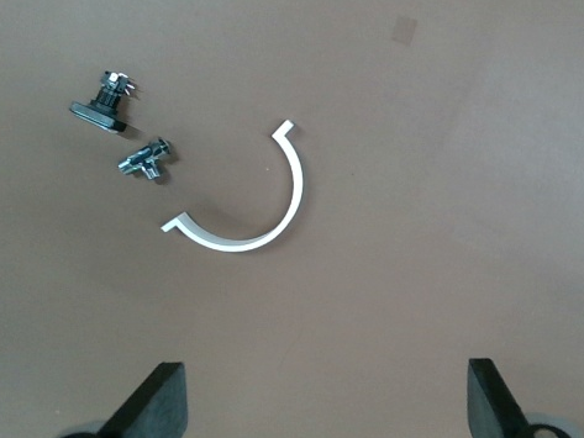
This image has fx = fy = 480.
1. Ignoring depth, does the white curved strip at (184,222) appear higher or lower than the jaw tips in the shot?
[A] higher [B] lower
[A]
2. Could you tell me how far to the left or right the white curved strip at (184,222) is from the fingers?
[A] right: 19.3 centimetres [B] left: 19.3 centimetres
[B]
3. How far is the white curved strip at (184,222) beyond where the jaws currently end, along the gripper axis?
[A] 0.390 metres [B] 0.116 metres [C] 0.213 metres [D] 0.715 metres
[A]
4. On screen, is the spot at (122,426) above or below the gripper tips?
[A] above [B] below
[B]
